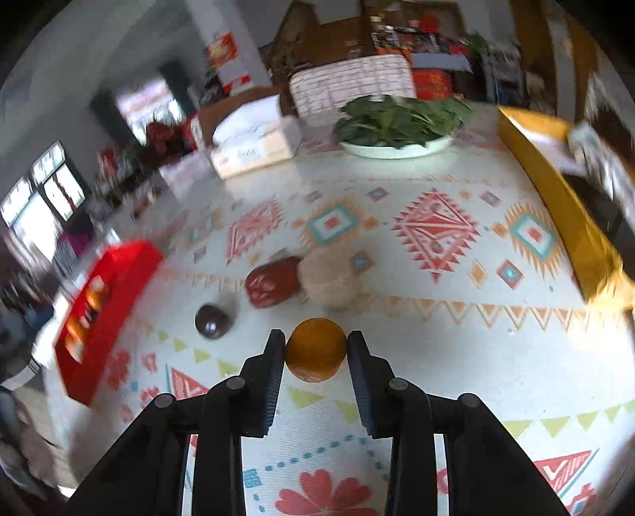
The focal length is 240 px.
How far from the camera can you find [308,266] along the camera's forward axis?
0.483 ft

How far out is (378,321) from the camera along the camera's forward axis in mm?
145

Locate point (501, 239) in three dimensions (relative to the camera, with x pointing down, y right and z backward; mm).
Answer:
(-27, 147, -147)

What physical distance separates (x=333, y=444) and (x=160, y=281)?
26.0cm

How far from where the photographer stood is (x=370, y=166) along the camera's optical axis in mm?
263

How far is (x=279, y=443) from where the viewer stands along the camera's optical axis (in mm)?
113

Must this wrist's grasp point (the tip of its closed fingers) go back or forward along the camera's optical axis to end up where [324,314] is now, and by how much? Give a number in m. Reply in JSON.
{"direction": "forward", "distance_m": 0.031}

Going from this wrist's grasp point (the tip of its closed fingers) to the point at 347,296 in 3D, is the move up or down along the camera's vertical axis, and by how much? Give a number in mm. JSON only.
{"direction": "up", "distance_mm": 23}

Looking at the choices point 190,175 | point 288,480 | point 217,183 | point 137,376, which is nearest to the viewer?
point 288,480

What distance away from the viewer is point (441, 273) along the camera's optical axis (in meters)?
0.150

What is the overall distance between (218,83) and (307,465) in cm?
315.8

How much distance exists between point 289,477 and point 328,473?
22 mm

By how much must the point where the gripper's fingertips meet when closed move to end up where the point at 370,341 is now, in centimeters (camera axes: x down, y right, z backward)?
(0.3, 3.3, -0.9)

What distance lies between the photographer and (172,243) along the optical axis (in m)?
0.307

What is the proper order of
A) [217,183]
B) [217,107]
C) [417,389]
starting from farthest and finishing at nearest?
[217,107]
[217,183]
[417,389]

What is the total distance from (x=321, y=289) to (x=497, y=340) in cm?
11.2

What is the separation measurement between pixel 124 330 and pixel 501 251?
38.7cm

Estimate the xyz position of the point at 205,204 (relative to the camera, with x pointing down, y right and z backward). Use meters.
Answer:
(-0.110, -0.172, -0.350)

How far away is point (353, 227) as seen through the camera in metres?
0.205

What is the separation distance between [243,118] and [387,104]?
0.745 feet

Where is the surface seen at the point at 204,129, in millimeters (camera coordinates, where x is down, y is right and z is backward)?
(-616, -468, -831)

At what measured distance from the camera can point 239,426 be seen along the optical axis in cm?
6.3

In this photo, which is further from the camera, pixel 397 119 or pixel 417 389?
pixel 397 119

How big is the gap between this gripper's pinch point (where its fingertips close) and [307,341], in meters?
0.021

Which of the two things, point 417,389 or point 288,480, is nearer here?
point 417,389

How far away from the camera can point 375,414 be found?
0.216 feet

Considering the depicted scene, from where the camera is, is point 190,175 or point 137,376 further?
point 190,175
